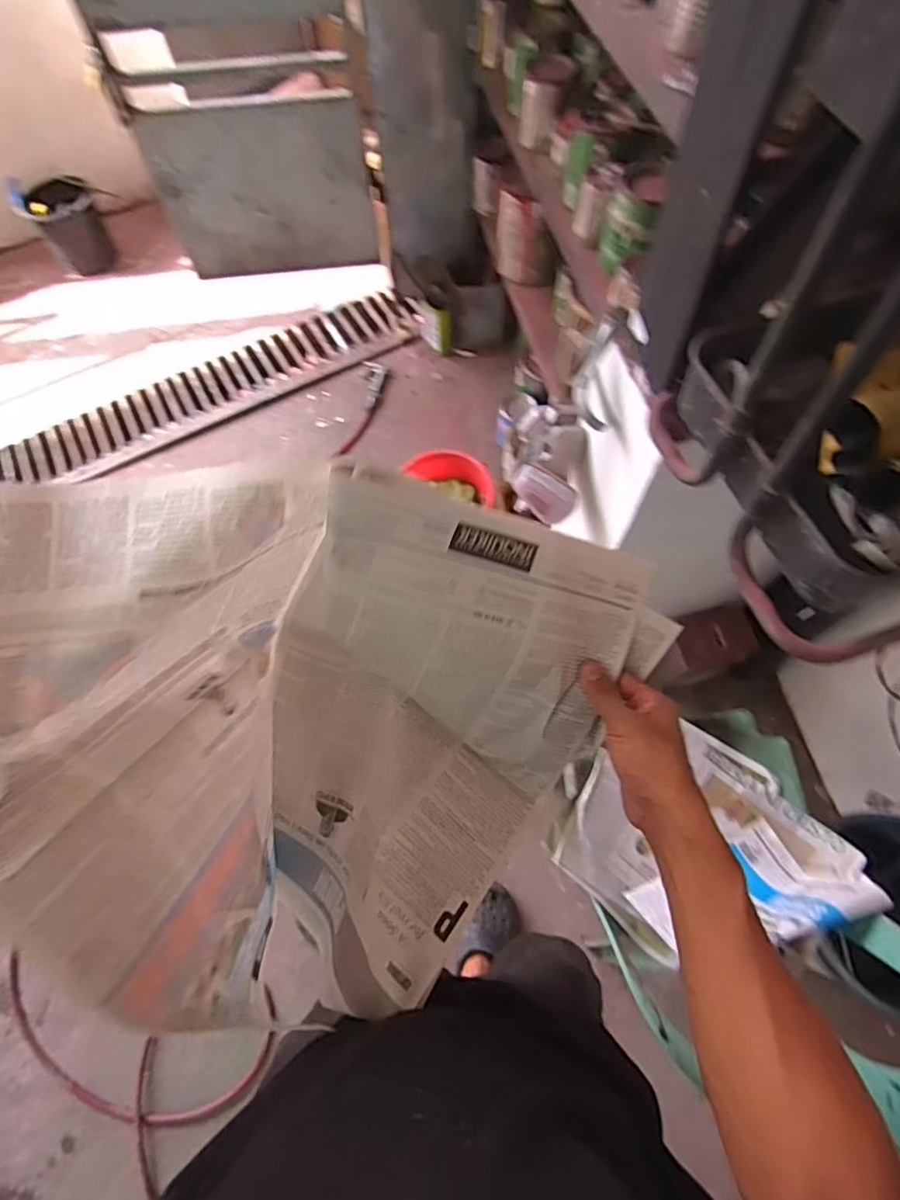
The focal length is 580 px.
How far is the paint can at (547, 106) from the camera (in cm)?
112.8
